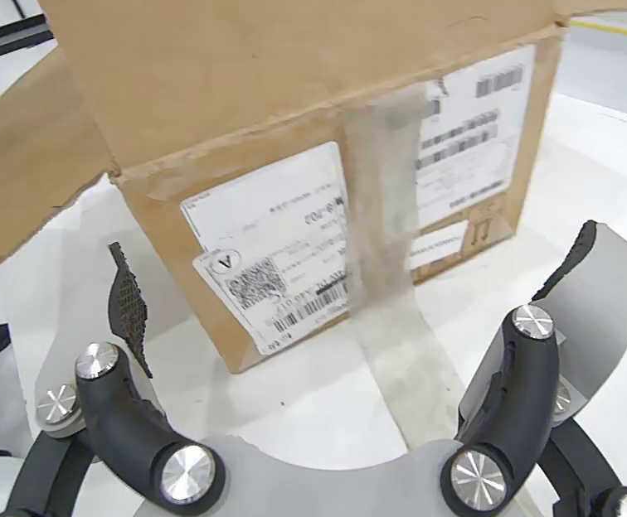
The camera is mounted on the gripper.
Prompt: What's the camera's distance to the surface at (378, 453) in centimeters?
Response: I'd estimate 22.4 centimeters.

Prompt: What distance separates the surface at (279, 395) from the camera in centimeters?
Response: About 26.0 centimeters from the camera.

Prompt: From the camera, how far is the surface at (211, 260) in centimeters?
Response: Looks like 21.8 centimeters.

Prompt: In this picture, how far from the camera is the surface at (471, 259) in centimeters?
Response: 29.9 centimeters, roughly.

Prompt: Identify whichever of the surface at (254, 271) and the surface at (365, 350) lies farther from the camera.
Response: The surface at (365, 350).

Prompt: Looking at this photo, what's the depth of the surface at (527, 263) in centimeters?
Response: It's about 28.7 centimeters away.

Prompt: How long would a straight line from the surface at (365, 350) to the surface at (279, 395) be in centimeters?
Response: Somewhere around 6.0 centimeters.

